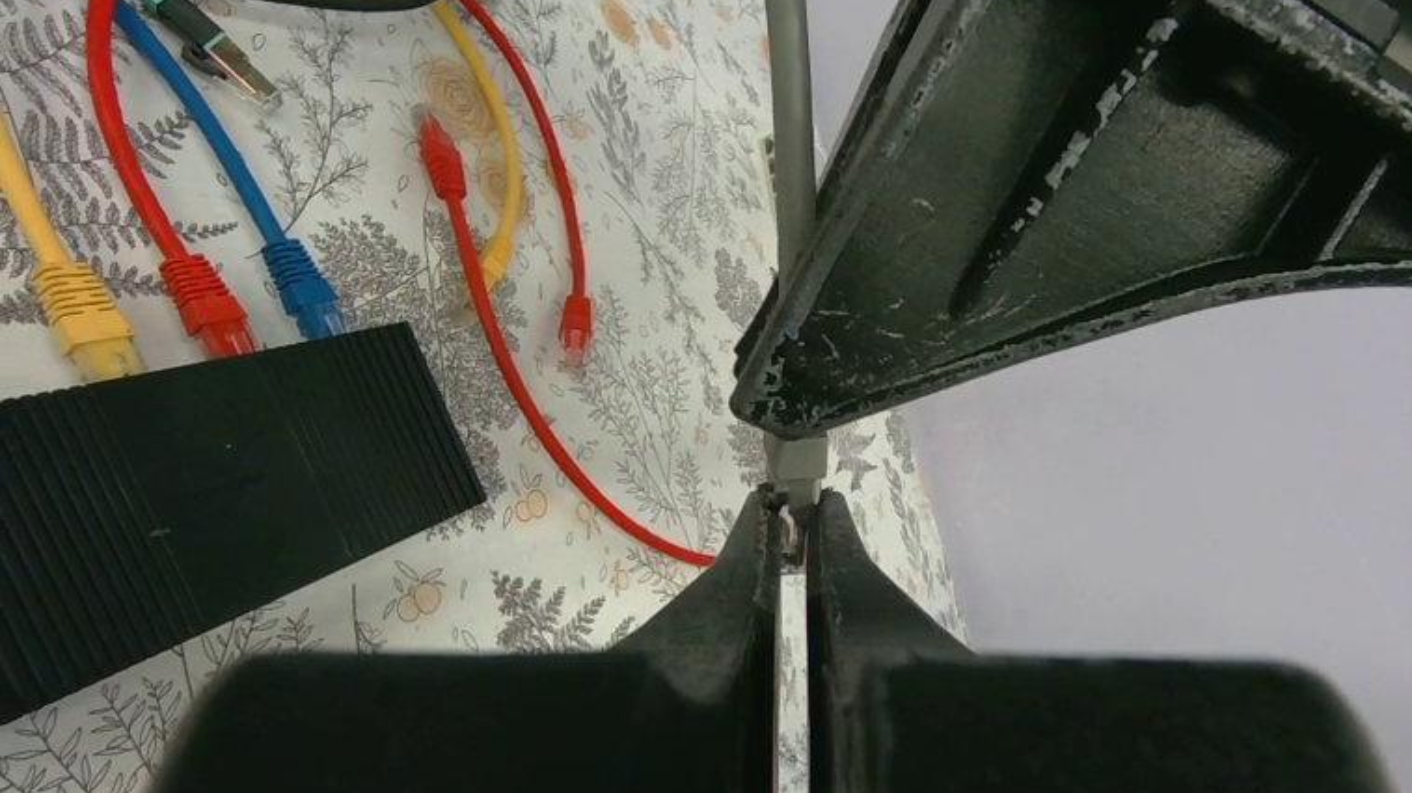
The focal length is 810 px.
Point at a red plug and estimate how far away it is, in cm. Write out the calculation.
Location: (211, 309)
Edge pixels: (186, 255), (230, 356)
Apparent size = √((230 − 186)² + (356 − 255)²) = 110 px
True size ≈ 3.1 cm
Distance from the camera = focal length × true size / apparent size = 810 × 3.1 / 110 = 22.8 cm
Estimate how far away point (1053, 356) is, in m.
0.595
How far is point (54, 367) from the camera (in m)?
0.204
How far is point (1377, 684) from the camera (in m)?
0.500
